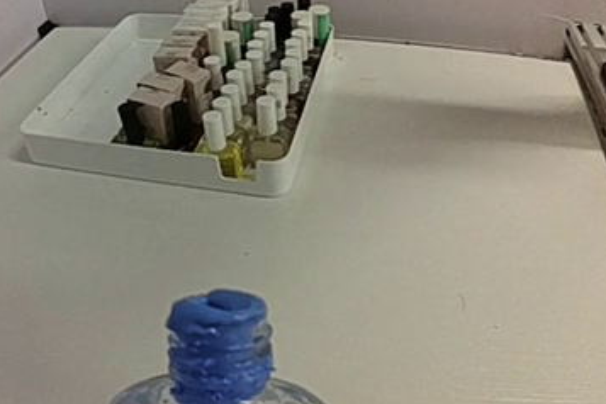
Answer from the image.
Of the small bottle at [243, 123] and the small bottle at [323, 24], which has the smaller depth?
small bottle at [243, 123]
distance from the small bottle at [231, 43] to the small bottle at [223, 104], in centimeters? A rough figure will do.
12
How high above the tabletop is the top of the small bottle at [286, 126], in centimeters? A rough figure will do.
7
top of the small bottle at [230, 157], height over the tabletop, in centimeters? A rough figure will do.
7
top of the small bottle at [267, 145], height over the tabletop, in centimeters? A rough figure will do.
7
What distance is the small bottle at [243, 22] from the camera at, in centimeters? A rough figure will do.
61
